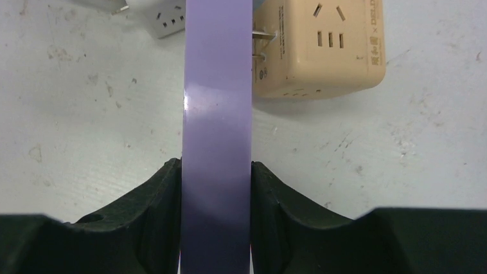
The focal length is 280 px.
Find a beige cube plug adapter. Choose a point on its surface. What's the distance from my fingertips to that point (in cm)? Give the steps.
Where the fingertips would meet: at (215, 165), depth ≈ 14.9 cm
Beige cube plug adapter: at (320, 61), depth ≈ 14.1 cm
Forward = object depth − fingertip depth = 14.1 − 14.9 = -0.8 cm
Right of the fingertips ≈ 5.3 cm
Down from the fingertips ≈ -5.4 cm
Total distance = √(forward² + right² + down²) = √((-0.8)² + 5.3² + (-5.4)²) = 7.6 cm
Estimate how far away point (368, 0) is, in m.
0.14
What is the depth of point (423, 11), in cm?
20.8
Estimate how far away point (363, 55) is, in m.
0.14
